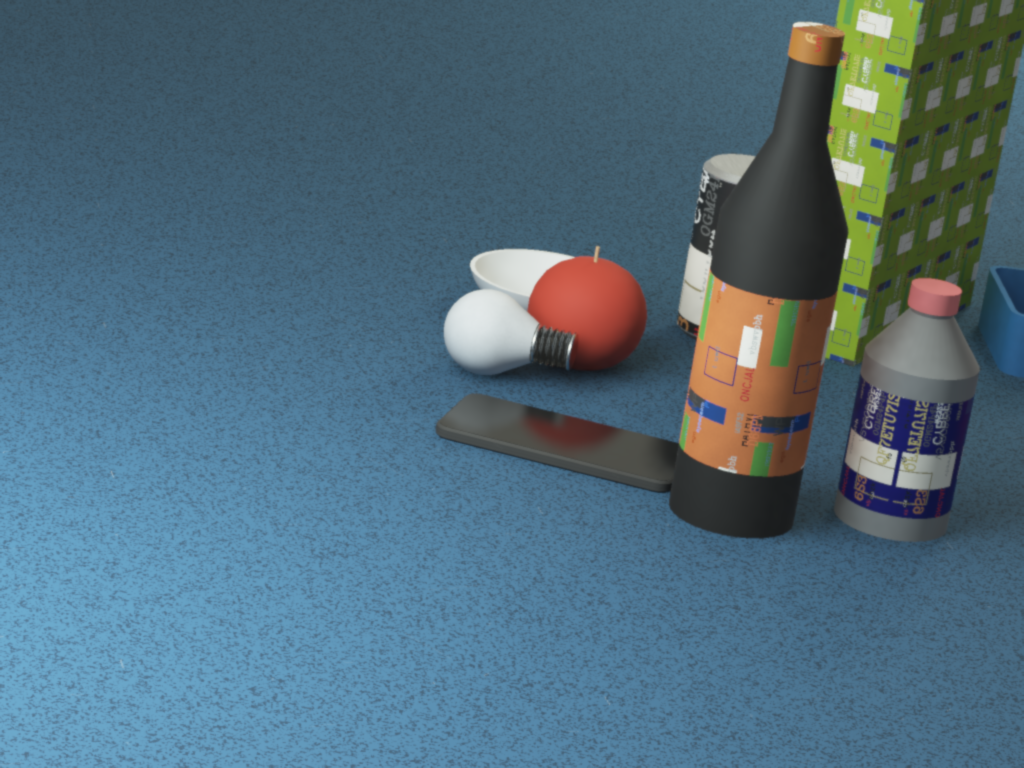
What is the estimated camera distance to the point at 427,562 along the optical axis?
1869 millimetres

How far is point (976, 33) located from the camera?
2.31 m

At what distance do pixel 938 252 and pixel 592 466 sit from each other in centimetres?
45.5

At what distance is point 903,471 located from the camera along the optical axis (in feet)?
6.53

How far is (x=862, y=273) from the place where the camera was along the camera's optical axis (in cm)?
227.7

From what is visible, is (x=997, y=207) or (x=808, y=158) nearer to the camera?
(x=808, y=158)

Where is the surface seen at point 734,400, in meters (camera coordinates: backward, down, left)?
(-1.946, 0.010, -0.130)

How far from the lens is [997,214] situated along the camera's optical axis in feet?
8.90

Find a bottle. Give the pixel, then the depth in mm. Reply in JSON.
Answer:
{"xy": [767, 314], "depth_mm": 1925}

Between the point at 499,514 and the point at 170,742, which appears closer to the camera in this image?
the point at 170,742

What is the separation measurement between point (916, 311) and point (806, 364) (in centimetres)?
8.6

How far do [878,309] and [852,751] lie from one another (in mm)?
639

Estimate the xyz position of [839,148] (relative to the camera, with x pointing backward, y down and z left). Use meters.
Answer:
(-2.264, -0.160, -0.222)

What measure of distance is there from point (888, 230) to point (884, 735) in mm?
611

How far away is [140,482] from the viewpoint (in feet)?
6.29

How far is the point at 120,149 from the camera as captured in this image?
2.53m

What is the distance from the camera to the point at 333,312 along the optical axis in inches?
88.40

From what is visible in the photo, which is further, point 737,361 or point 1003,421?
point 1003,421
